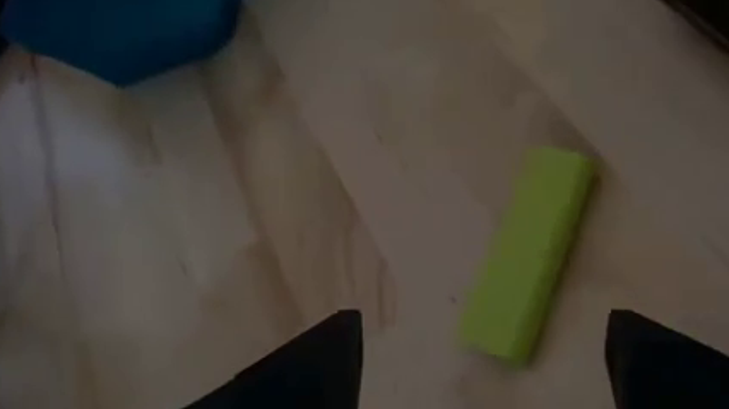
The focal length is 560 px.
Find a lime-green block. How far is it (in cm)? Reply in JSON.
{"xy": [507, 305], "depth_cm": 19.1}
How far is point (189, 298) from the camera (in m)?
0.279
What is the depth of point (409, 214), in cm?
23.5
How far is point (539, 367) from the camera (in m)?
0.191
